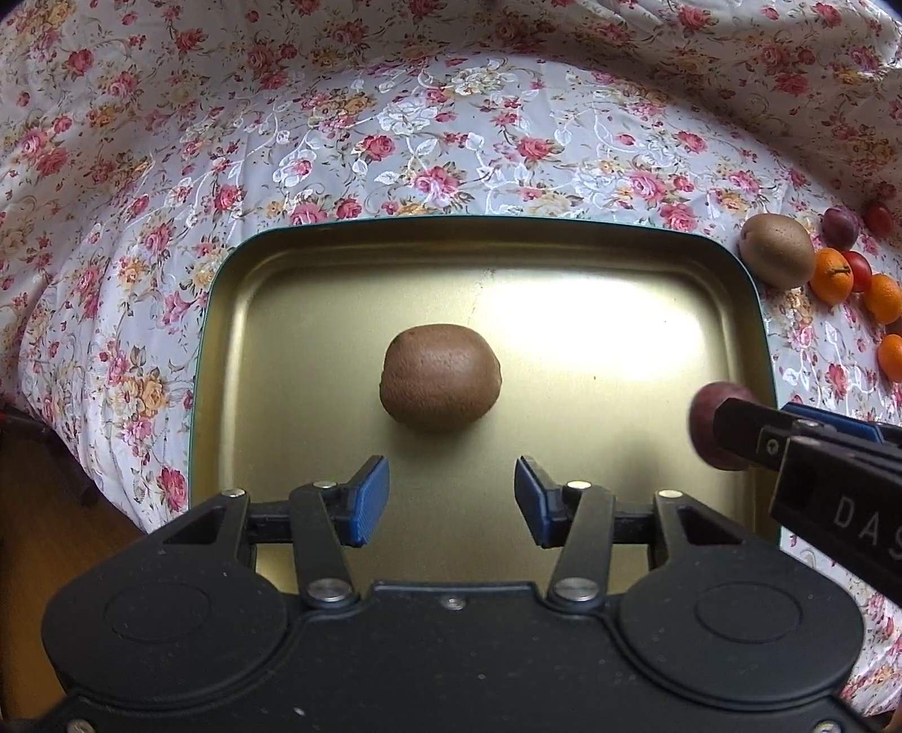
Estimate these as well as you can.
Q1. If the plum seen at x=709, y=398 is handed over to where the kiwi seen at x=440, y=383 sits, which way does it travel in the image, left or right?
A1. Left.

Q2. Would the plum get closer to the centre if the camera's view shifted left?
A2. No.

